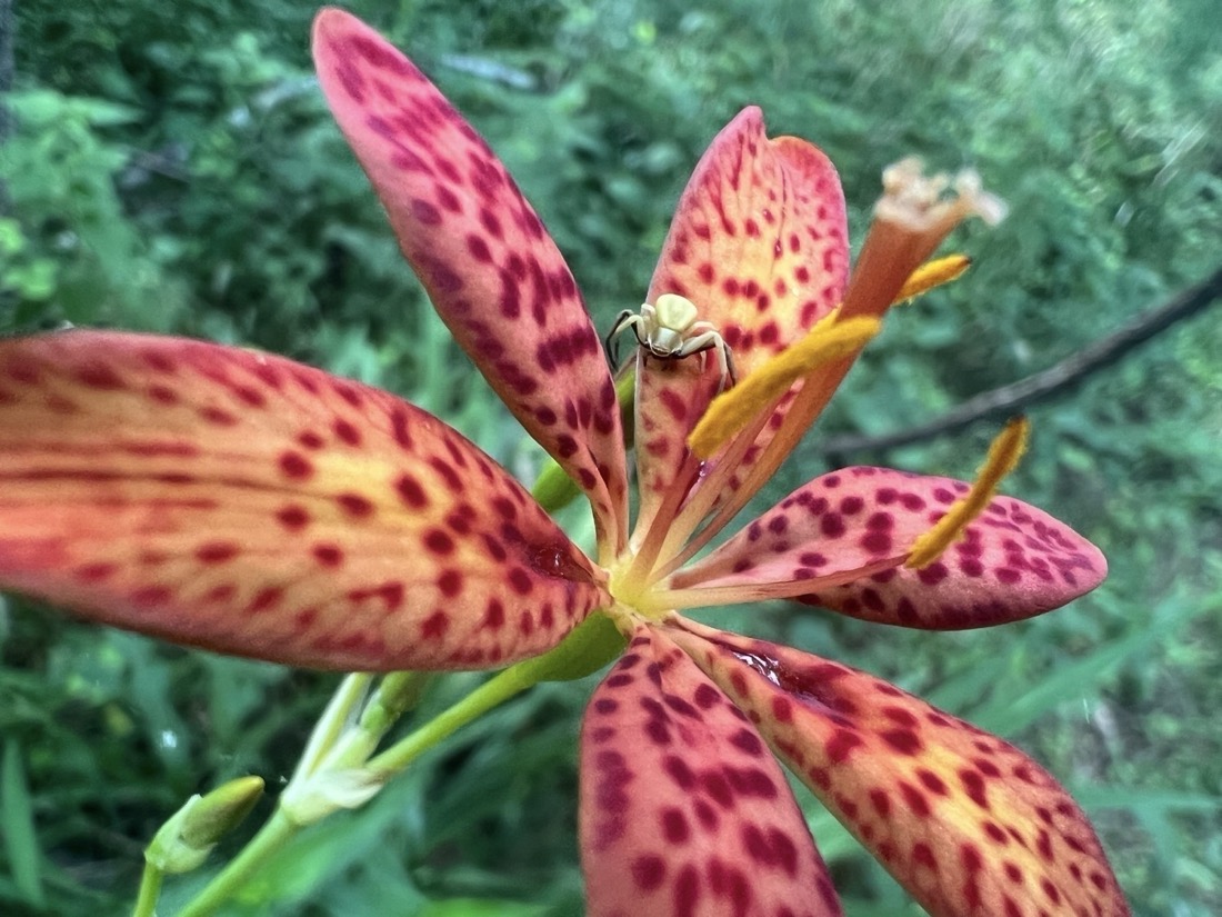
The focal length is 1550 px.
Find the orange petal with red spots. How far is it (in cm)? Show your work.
Position in the image: (479, 255)
Endpoints: (329, 9), (625, 511)
Span in the image = sqrt((625 - 329)**2 + (511 - 9)**2) = 583 px
Actual span ~ 2.9 cm
Depth = focal length * actual span / span in the image = 1550 * 2.9 / 583 = 7.7 cm
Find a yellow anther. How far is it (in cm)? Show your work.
Position in the image: (777, 380)
Endpoints: (688, 444), (877, 319)
Span in the image = sqrt((877 - 688)**2 + (444 - 319)**2) = 227 px
Actual span ~ 1.1 cm
Depth = focal length * actual span / span in the image = 1550 * 1.1 / 227 = 7.5 cm
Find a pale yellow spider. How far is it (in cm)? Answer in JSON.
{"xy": [674, 332], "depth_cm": 8.6}
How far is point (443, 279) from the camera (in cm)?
7.4
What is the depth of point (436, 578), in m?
0.07
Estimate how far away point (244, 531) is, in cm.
6.5
